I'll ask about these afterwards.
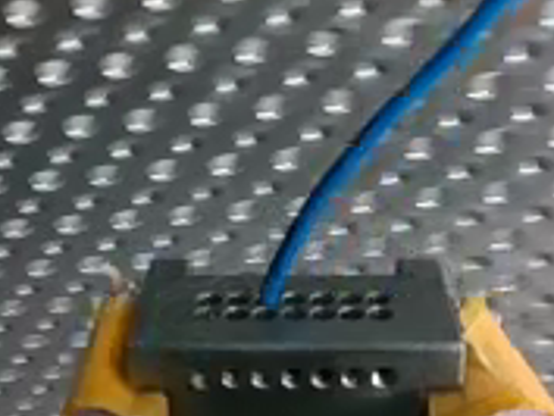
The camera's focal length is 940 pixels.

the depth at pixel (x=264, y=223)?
About 30.1 cm.
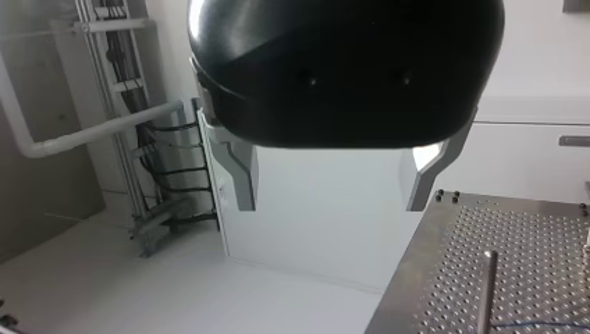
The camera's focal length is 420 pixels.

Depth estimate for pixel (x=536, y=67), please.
About 127.3 cm.
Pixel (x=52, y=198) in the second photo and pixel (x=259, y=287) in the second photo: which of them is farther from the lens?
Pixel (x=52, y=198) in the second photo.
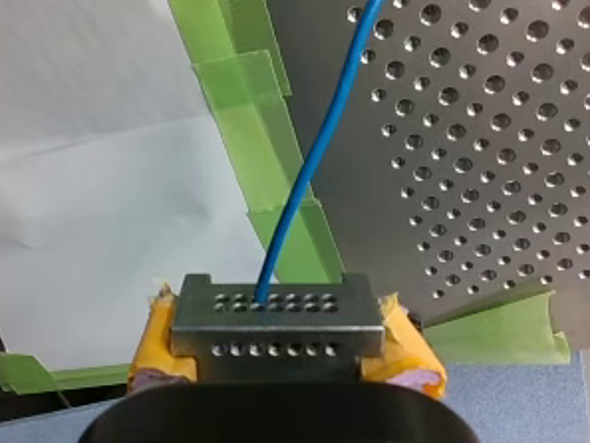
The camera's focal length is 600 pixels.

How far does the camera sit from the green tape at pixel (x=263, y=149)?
About 32.0 cm.
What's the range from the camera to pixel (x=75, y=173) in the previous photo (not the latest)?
About 241.0 cm.
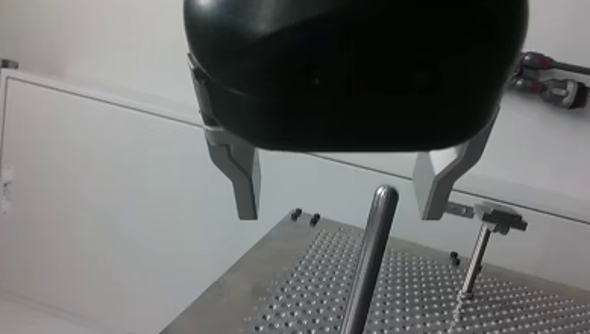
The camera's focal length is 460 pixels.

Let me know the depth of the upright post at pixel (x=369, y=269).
About 22.3 cm.
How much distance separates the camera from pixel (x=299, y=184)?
About 120.5 cm.
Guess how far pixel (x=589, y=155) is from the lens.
About 125.4 cm.
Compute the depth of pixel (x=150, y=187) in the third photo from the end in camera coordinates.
About 211.7 cm.
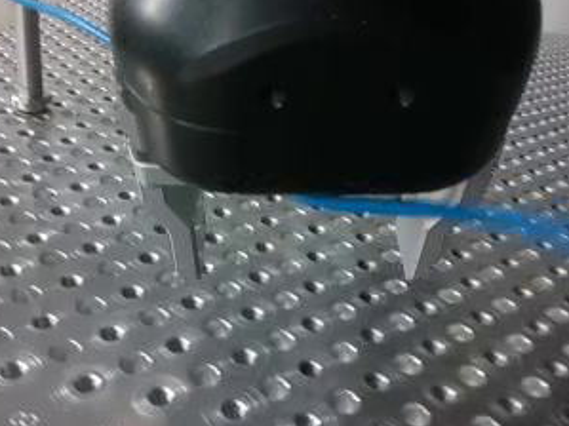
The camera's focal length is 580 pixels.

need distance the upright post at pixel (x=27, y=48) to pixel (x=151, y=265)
About 14.5 cm.
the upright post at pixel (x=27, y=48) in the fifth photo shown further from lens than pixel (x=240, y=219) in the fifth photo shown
Yep.
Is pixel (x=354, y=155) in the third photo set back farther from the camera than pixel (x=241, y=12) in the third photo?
Yep.
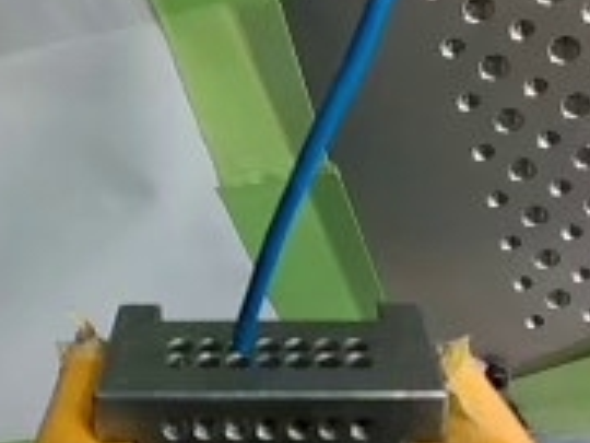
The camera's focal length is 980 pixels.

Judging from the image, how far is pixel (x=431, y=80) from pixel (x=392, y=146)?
About 2.8 cm.
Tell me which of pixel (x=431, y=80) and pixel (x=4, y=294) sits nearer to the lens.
Pixel (x=431, y=80).
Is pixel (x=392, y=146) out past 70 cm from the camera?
Nope.
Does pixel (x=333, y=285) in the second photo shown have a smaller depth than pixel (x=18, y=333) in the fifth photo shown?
Nope.
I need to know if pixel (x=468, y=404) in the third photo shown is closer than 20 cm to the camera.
Nope.
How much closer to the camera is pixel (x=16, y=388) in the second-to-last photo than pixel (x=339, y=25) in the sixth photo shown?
15.3 cm.
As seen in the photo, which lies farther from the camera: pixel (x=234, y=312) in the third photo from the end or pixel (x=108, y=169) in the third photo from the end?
Pixel (x=108, y=169) in the third photo from the end.
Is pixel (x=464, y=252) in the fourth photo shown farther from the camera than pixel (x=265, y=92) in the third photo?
Yep.
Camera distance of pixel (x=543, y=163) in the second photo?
About 118.7 cm.
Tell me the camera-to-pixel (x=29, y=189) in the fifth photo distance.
About 23.0 cm.
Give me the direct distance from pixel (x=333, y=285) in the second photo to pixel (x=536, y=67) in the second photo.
About 104.2 cm.
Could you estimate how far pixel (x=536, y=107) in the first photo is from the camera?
About 25.7 cm.
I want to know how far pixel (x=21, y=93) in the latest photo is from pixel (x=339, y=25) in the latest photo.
About 11.5 cm.
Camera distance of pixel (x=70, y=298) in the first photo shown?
About 34.1 cm.
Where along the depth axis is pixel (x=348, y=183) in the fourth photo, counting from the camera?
About 117.4 cm.
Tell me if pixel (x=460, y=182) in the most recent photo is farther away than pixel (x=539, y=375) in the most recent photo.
Nope.
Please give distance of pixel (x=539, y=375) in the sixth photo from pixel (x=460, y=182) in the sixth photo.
About 9.9 cm.
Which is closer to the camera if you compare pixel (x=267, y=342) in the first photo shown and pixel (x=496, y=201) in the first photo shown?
Pixel (x=267, y=342) in the first photo shown.
